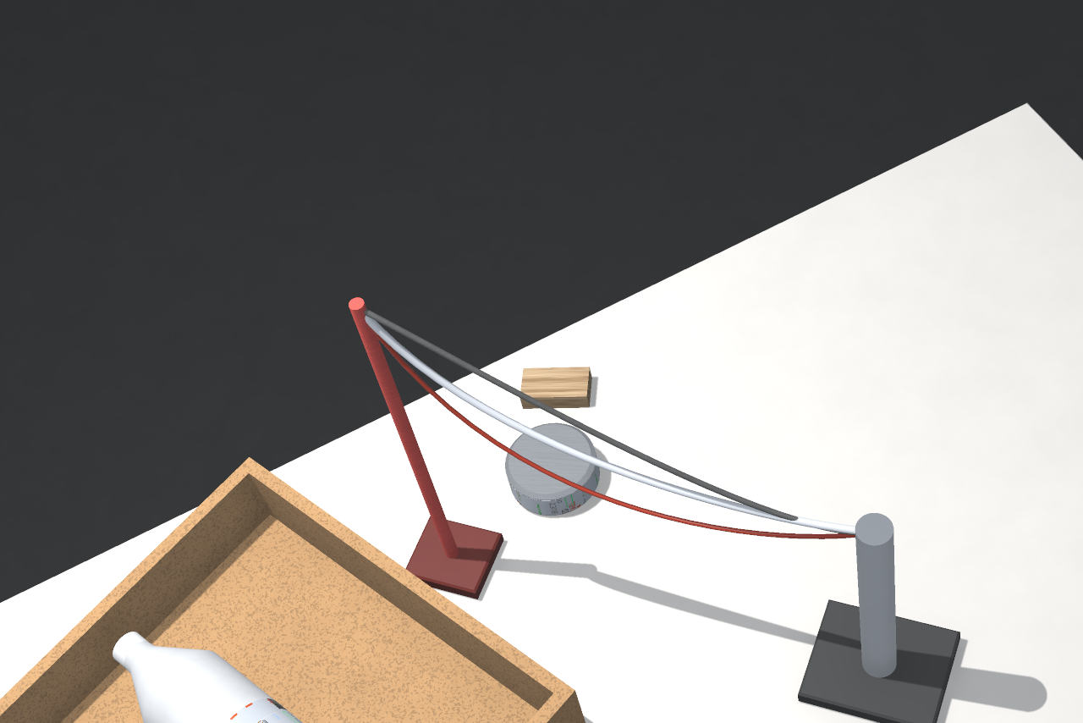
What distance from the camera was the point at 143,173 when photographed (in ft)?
11.003

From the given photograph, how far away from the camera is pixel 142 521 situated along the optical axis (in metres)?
2.898

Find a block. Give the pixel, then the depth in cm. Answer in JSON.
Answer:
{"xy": [557, 387], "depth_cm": 179.8}

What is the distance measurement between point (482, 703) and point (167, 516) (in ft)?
4.507

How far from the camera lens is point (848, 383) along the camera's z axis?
176.9 cm

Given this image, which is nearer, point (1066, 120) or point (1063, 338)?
point (1063, 338)

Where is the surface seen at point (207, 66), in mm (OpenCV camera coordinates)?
(-621, -549, 3495)

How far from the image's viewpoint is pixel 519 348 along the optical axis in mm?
2981

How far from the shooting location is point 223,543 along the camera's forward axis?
5.732 ft

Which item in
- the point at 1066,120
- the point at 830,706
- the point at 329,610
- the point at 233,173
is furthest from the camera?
the point at 233,173

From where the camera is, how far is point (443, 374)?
2.974m

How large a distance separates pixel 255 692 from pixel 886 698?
0.529m

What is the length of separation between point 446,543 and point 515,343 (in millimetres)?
1318

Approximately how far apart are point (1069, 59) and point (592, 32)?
2.725 feet

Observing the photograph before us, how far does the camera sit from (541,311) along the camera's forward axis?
301.9cm

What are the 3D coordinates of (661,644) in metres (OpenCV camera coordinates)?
(0.104, 0.247, 1.637)

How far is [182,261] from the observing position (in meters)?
3.211

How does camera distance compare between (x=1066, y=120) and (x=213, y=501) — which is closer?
(x=213, y=501)
